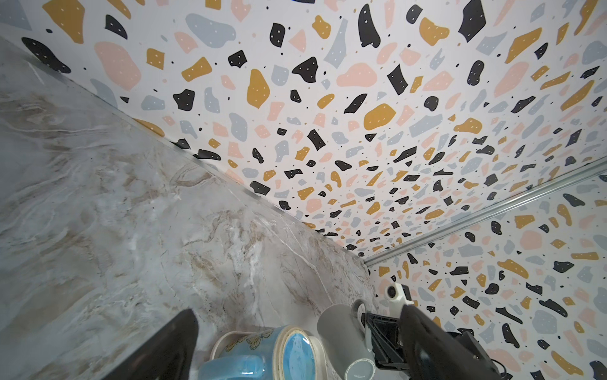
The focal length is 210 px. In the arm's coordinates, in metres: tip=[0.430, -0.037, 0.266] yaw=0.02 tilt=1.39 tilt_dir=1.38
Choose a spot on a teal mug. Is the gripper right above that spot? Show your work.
Teal mug: pixel (272, 354)
Going straight down, the gripper lands: below the image
Gap right in the image ≈ 0.123 m
Gap up in the image ≈ 0.036 m
Image right, in the arm's axes = (cos(yaw), sin(yaw)) = (cos(0.02), sin(0.02)) = (1.000, 0.020)
Image up, in the arm's axes = (-sin(yaw), cos(yaw)) = (-0.020, 1.000)
Move = gap right · image right + gap up · image up = 0.123 · (1.000, 0.020) + 0.036 · (-0.020, 1.000) = (0.122, 0.038) m
New position = tip + move = (0.430, -0.037) + (0.122, 0.038) = (0.552, 0.001) m
Length of the move = √(0.122² + 0.038²) = 0.128 m
Lined up (within 0.02 m)? 0.128 ≥ 0.02, so no
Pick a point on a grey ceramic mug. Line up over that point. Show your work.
Grey ceramic mug: pixel (344, 337)
Going straight down, the gripper lands: below the image
Gap right in the image ≈ 0.278 m
Gap up in the image ≈ 0.083 m
Image right, in the arm's axes = (cos(yaw), sin(yaw)) = (cos(0.02), sin(0.02)) = (1.000, 0.020)
Image up, in the arm's axes = (-sin(yaw), cos(yaw)) = (-0.020, 1.000)
Move = gap right · image right + gap up · image up = 0.278 · (1.000, 0.020) + 0.083 · (-0.020, 1.000) = (0.276, 0.089) m
New position = tip + move = (0.430, -0.037) + (0.276, 0.089) = (0.706, 0.052) m
Length of the move = √(0.276² + 0.089²) = 0.290 m
Lined up to begin with (within 0.02 m)? 0.290 ≥ 0.02, so no
